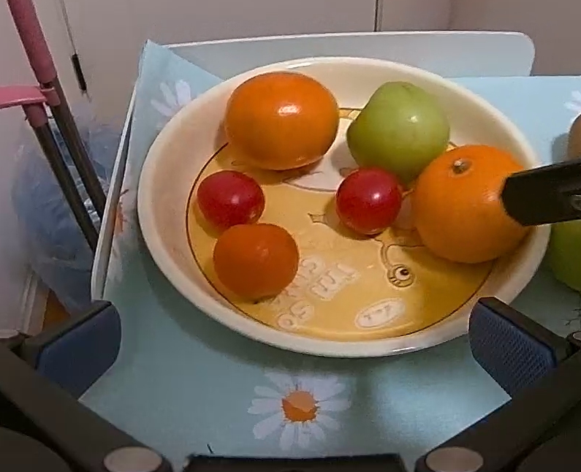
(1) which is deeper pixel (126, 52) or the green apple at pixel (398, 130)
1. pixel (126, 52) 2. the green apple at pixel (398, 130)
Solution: 1.
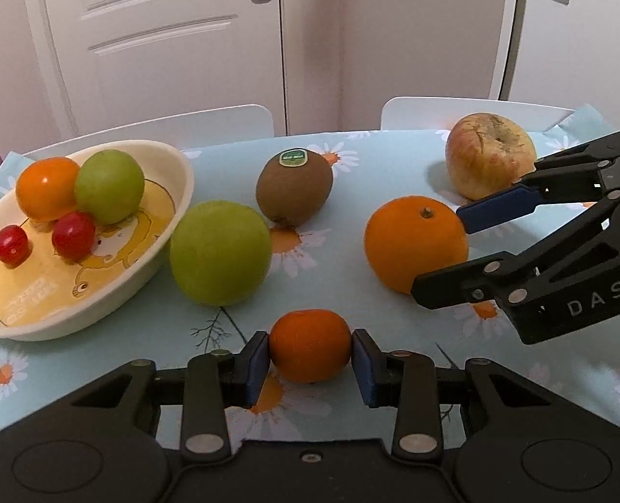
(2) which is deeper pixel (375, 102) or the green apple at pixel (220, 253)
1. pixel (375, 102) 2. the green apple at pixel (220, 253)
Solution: 1.
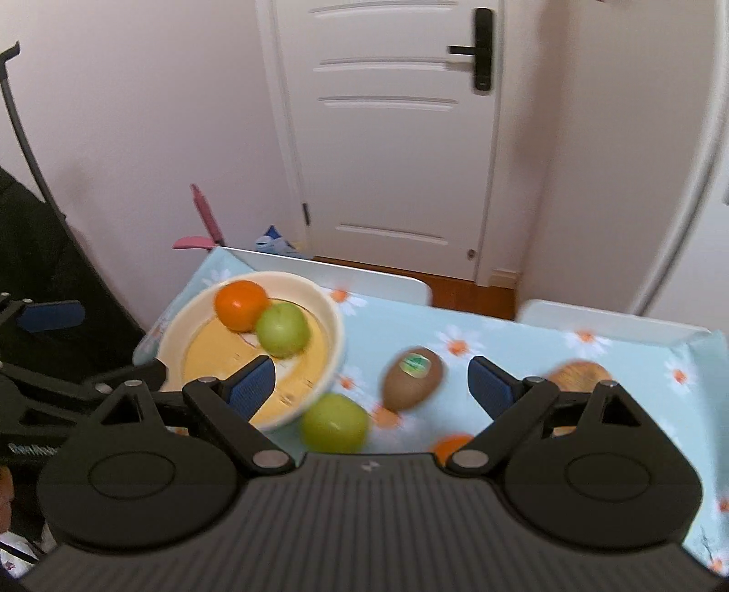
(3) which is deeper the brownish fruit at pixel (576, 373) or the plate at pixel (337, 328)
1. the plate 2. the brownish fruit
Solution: 1.
